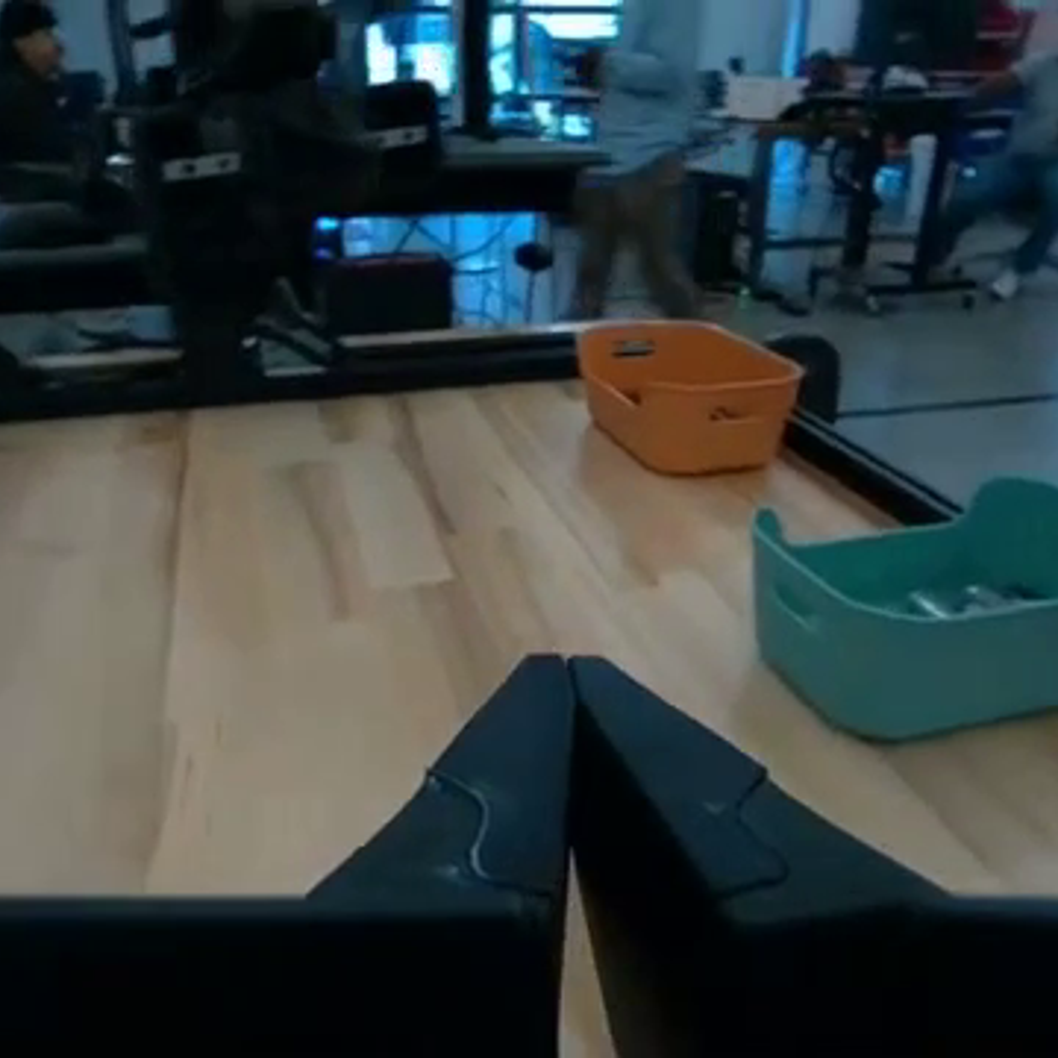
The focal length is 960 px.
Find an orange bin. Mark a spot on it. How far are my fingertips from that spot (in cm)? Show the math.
Where the fingertips would meet: pixel (557, 698), depth ≈ 10.9 cm
Orange bin: pixel (715, 407), depth ≈ 55.9 cm
Ahead = object depth - fingertip depth = 55.9 - 10.9 = 45.0 cm
Right of the fingertips ≈ 13.6 cm
Down from the fingertips ≈ -9.4 cm
Distance = √(ahead² + right² + down²) = √(45.0² + 13.6² + (-9.4)²) = 47.9 cm
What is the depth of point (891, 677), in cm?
32.8
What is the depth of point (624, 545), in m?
0.500
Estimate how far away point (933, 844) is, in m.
0.303
